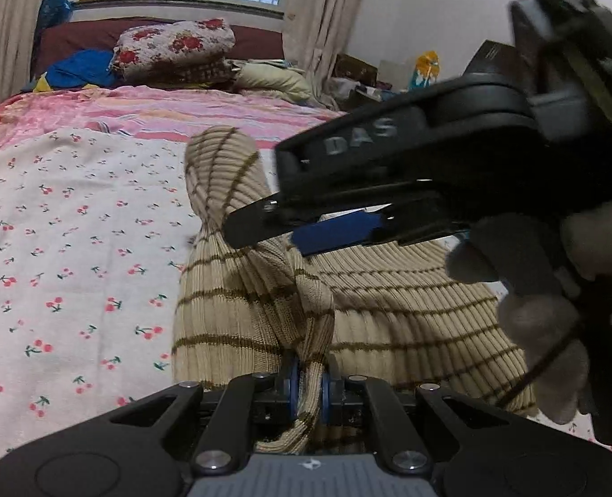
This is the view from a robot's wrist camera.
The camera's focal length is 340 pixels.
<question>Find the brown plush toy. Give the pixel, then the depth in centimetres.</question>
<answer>Brown plush toy not found.</answer>
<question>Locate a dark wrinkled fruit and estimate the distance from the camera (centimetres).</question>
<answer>Not in the image.</answer>
<question>Work out how far point (385, 394) is from the camera's viewpoint. [centimetres]</question>
<answer>8.8</answer>
<question>The cherry-print bedsheet at (61, 263) is how far from the camera (centimetres)?</question>
<answer>22.5</answer>
